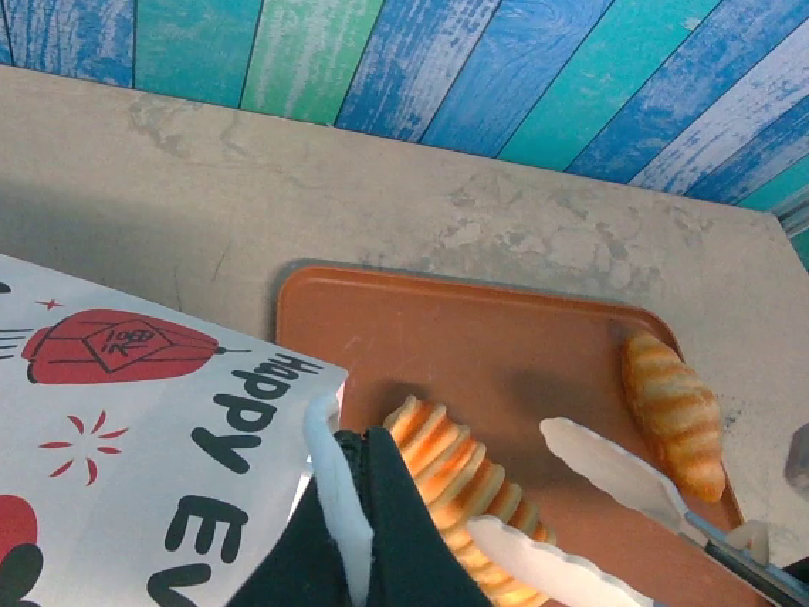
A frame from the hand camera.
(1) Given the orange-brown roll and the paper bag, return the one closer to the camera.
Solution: The paper bag.
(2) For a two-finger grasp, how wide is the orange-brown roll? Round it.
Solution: Roughly 6 cm.
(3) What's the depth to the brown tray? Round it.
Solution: Roughly 46 cm.
